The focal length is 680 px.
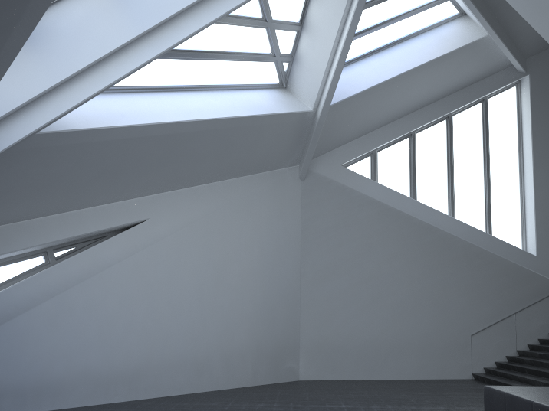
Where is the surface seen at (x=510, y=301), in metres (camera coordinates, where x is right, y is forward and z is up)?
(7.12, 20.35, -2.89)

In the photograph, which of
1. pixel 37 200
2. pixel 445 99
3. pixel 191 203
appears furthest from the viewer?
pixel 445 99

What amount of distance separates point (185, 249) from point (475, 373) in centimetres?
986

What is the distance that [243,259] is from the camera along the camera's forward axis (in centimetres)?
1668

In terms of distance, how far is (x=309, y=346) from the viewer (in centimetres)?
1859

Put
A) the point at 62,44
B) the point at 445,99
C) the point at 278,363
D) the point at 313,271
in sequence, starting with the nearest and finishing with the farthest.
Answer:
the point at 62,44
the point at 278,363
the point at 313,271
the point at 445,99

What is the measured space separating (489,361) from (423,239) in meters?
4.11

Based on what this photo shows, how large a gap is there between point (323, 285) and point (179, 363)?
19.0 feet

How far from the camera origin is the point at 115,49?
34.5ft

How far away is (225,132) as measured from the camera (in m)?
15.0

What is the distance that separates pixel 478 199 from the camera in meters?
21.3

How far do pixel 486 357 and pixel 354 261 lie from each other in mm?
4938

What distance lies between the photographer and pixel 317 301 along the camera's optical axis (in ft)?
61.9

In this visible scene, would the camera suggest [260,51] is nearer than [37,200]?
No

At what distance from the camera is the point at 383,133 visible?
66.3 ft

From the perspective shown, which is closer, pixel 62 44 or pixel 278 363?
pixel 62 44

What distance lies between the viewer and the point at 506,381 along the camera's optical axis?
17.0 m

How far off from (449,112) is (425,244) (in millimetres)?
4227

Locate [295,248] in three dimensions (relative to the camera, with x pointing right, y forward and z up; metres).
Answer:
(0.58, 18.77, -1.19)

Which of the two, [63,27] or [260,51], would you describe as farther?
[260,51]

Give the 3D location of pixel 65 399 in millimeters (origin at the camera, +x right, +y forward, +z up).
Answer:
(-3671, 11916, -3423)

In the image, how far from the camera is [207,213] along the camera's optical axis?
1567 cm

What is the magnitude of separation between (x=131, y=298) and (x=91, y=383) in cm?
184
